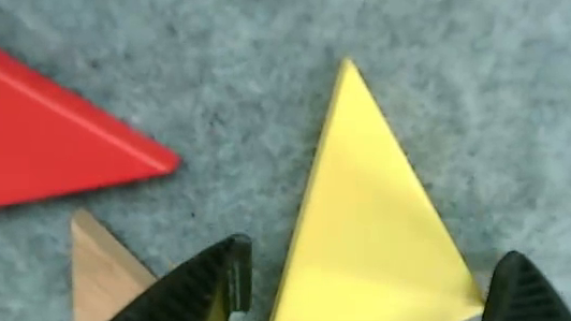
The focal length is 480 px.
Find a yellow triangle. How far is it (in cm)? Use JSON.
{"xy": [378, 279], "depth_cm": 11.2}
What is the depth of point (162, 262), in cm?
12.2
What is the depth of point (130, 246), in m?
0.120
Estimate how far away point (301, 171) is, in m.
0.111
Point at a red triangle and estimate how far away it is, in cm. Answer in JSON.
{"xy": [13, 137], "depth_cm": 10.0}
